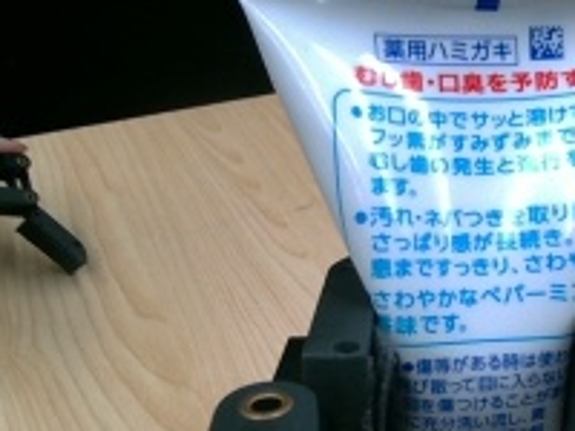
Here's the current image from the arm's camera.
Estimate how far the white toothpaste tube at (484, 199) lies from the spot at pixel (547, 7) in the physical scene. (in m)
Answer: about 0.025 metres
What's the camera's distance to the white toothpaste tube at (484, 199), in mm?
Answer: about 76 millimetres
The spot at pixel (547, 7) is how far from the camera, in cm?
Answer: about 7.3 centimetres
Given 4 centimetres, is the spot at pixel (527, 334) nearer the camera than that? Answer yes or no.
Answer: no
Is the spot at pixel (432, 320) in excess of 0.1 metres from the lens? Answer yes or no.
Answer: no
